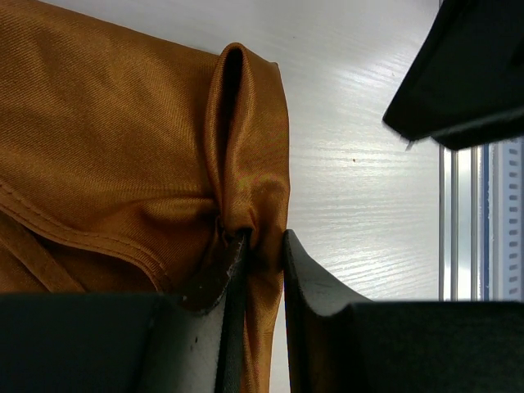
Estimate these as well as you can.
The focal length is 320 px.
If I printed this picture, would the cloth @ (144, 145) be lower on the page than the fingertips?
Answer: No.
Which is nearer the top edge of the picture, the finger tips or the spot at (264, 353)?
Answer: The finger tips.
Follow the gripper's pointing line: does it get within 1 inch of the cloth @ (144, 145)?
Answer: No.
